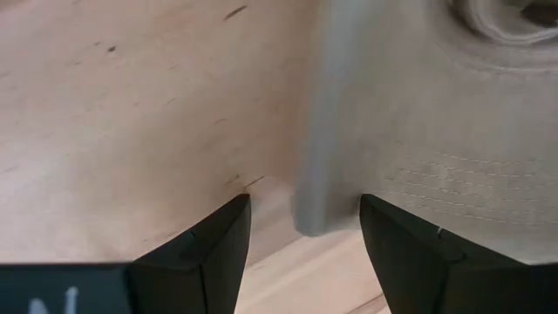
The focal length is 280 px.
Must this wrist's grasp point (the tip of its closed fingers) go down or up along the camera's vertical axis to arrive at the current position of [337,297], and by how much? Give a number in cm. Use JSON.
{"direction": "down", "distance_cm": 5.0}

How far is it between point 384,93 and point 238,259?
0.256ft

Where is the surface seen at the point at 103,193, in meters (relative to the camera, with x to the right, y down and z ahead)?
(-0.061, 0.011, 0.096)

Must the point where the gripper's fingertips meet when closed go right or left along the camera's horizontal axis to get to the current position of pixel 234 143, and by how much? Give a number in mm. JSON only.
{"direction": "left", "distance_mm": 27}

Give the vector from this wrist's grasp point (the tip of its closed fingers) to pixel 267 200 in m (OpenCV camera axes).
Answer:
(-0.016, -0.003, 0.003)

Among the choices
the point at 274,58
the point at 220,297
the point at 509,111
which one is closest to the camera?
the point at 220,297

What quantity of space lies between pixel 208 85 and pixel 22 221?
0.077 m

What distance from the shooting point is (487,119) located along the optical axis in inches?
4.60

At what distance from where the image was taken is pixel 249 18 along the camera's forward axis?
0.090 meters

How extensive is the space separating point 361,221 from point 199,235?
0.061 m

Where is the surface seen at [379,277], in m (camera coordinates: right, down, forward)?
(0.032, 0.038, 0.091)

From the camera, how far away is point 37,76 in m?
0.081

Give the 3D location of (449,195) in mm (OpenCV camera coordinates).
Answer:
(77, 16, 128)

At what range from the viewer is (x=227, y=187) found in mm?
107

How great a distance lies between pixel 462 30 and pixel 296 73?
0.198 ft

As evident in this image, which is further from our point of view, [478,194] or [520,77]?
[478,194]

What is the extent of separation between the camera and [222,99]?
3.77 inches

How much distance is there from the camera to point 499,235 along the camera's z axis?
142 mm

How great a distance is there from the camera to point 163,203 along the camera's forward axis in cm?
10.3

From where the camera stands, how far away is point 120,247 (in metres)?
0.104

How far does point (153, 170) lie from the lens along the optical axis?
0.098 meters

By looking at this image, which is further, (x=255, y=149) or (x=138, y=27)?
(x=255, y=149)

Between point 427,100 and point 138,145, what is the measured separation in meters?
0.107

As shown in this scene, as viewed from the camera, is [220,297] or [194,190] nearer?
[220,297]

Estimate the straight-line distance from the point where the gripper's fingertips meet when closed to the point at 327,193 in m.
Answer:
0.012

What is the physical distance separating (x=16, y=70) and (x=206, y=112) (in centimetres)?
5.3

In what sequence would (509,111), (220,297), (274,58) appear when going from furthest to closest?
(509,111) > (274,58) > (220,297)
